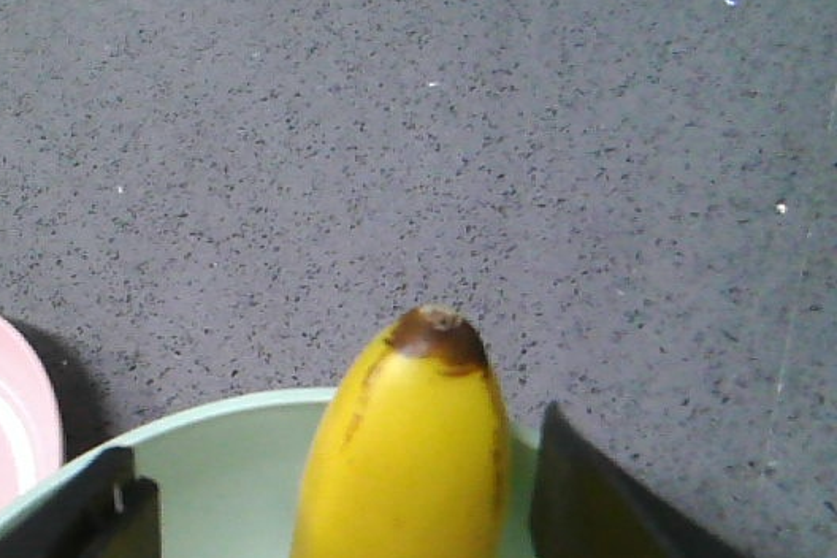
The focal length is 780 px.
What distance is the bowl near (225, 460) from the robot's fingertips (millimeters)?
71 mm
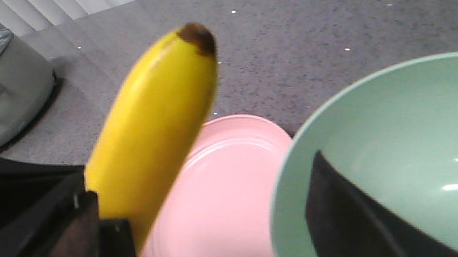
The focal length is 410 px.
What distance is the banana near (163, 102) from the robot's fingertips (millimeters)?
51 mm
